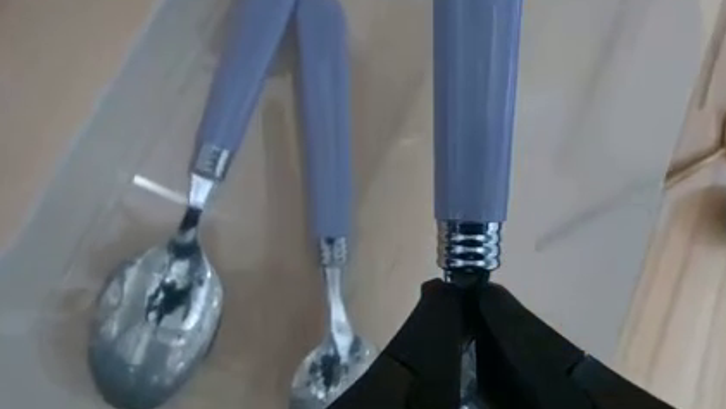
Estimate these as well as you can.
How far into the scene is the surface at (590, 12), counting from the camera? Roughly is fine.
26 cm
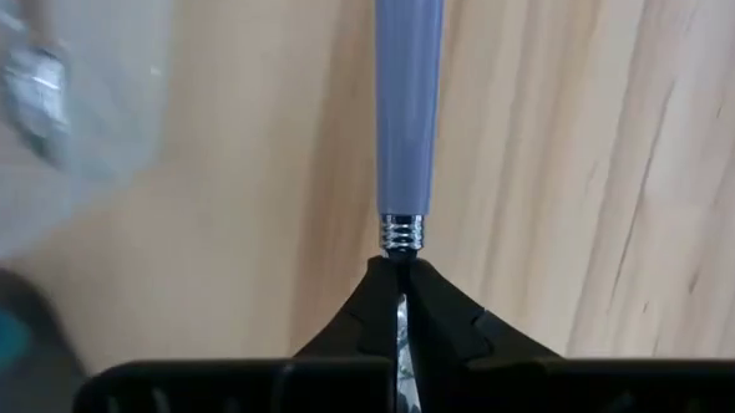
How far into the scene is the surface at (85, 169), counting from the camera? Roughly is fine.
16 cm
